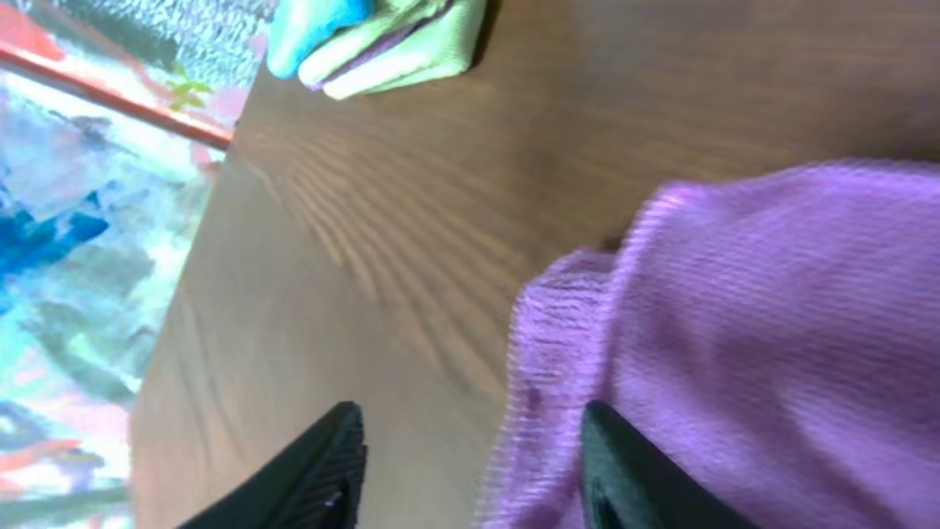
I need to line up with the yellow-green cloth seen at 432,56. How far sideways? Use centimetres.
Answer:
Left 2.1 centimetres
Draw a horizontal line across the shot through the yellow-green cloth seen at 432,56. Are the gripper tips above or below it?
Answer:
Below
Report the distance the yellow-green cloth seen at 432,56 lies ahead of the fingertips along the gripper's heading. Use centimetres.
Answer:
23.2 centimetres
